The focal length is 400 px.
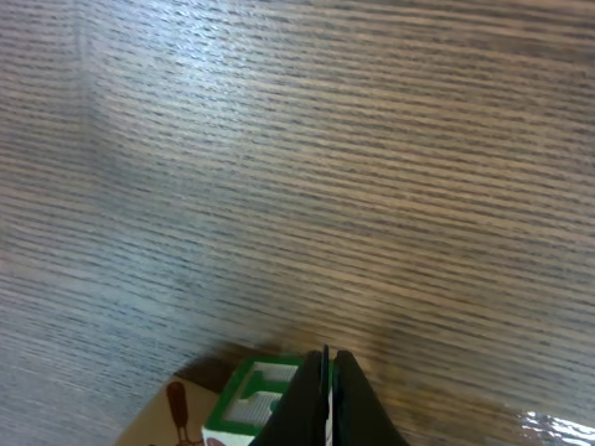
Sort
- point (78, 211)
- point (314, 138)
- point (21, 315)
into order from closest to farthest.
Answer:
point (314, 138) < point (78, 211) < point (21, 315)

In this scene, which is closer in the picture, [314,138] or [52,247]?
[314,138]

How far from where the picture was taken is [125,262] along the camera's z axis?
12.9cm

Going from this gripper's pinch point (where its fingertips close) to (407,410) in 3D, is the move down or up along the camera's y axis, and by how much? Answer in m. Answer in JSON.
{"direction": "down", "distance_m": 0.022}

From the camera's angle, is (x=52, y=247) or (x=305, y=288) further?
(x=52, y=247)

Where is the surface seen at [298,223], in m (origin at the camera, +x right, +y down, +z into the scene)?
(0.000, 0.000, 0.108)

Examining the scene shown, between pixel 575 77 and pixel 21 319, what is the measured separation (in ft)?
0.601

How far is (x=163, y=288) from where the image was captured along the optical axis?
0.128 metres

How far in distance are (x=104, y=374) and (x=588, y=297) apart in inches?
6.05

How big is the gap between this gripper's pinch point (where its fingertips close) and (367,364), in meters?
0.026

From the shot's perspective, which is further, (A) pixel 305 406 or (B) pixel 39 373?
(B) pixel 39 373

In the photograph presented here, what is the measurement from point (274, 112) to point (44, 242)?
90 millimetres

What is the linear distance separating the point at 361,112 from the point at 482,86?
0.091ft

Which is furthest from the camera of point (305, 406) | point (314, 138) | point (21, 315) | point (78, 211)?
point (21, 315)

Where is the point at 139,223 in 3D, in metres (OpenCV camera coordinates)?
(-0.046, 0.000, 0.123)

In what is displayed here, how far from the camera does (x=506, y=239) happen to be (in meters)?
0.094

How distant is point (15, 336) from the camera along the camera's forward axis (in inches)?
6.05

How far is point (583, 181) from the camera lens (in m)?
0.086

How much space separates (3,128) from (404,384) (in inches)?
5.54

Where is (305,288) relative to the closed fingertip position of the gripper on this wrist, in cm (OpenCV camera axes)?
(-0.5, -1.6, 1.9)

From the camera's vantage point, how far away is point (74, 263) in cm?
13.5

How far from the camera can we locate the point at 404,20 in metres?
0.086

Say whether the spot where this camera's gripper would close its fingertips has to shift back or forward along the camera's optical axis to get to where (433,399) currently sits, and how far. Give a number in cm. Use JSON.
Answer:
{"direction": "forward", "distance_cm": 1.9}

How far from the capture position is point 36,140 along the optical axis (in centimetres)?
12.4

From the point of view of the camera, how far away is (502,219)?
3.66 inches

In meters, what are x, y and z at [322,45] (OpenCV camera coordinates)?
(0.006, -0.041, 0.092)

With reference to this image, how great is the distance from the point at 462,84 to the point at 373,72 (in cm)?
2.0
